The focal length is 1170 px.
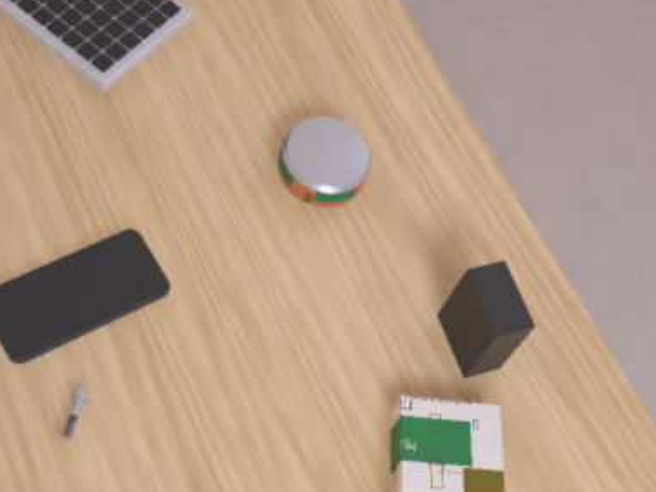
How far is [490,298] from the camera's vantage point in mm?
976

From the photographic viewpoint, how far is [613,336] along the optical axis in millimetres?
1818

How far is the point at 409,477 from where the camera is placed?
3.111ft

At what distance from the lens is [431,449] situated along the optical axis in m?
0.963

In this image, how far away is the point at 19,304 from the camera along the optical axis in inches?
38.61

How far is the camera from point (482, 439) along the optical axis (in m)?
0.977

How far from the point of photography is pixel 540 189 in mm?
1924

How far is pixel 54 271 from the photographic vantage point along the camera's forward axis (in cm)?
100.1
